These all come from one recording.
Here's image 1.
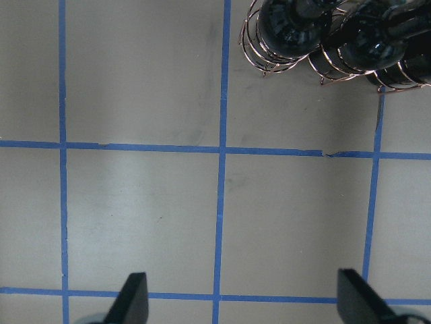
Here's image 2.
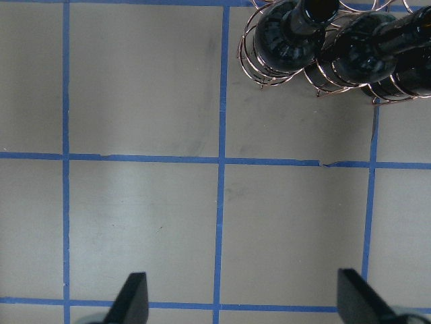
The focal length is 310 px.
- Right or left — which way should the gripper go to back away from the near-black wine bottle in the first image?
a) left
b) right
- a)
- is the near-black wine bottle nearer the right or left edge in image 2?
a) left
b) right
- b)
